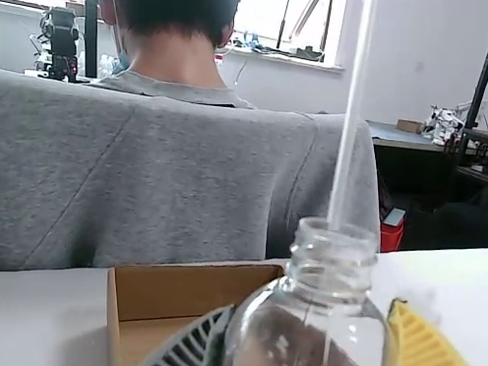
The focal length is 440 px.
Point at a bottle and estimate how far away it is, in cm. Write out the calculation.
Position in the image: (303, 342)
Edges: (227, 332), (386, 354)
Apparent size = sqrt((386 - 227)**2 + (354 - 332)**2) = 161 px
Physical size ~ 3.9 cm
Distance = focal length * physical size / apparent size = 440 * 3.9 / 161 = 10.7 cm
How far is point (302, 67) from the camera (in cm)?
263.3
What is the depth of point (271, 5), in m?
2.441
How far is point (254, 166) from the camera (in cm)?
49.8
